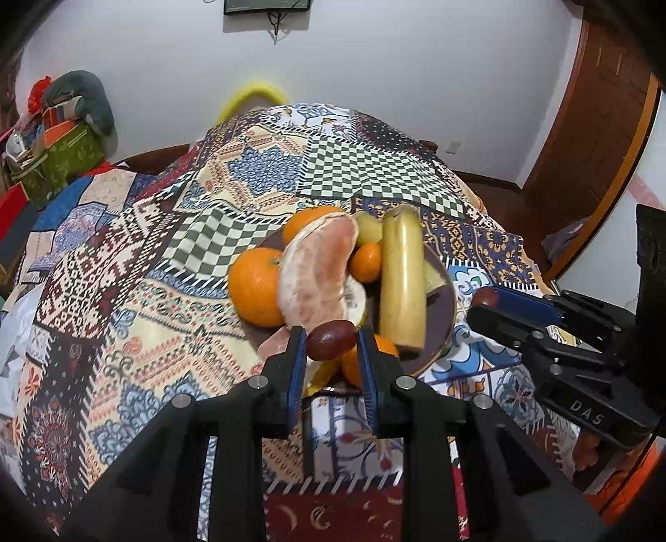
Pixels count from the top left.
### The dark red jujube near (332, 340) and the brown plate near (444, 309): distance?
13.5 cm

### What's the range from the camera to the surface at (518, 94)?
111.4 cm

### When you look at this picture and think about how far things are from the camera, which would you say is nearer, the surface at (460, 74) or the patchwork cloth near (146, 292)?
the patchwork cloth near (146, 292)

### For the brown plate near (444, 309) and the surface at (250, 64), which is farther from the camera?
the surface at (250, 64)

